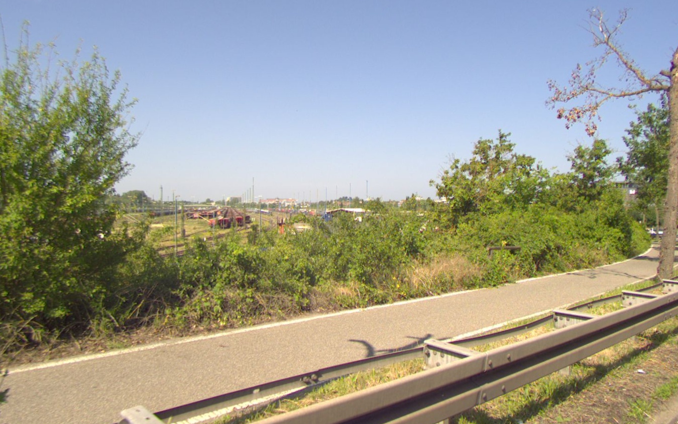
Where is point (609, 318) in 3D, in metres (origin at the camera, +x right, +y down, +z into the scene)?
(3.86, 1.48, 7.35)

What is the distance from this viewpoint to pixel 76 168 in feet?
16.5

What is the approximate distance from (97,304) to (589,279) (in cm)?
1157

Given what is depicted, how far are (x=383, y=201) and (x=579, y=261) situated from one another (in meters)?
7.67

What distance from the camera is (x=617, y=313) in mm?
7936

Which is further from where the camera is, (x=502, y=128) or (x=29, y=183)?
(x=502, y=128)

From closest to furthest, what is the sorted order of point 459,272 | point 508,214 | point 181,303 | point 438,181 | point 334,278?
point 181,303
point 334,278
point 459,272
point 508,214
point 438,181

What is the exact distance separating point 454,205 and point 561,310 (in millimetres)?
12553

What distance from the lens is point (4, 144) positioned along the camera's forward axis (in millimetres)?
4327

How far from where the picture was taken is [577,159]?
3197 cm

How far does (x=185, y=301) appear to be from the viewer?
5.97m

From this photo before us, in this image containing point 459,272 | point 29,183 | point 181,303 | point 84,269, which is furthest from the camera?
point 459,272

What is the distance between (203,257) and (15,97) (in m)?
3.03

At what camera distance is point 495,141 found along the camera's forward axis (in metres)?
29.5

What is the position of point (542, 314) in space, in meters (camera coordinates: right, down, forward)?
(3.02, 1.47, 7.56)

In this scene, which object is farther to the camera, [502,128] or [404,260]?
[502,128]

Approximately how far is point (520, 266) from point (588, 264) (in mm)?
5631

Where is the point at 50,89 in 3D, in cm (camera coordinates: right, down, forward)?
(-305, -124, 512)

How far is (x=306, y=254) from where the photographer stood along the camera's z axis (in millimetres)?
8124

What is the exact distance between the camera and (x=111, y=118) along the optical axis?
5.78 m

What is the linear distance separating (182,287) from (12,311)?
201 cm

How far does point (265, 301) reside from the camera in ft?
21.7

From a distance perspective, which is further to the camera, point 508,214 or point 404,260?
point 508,214
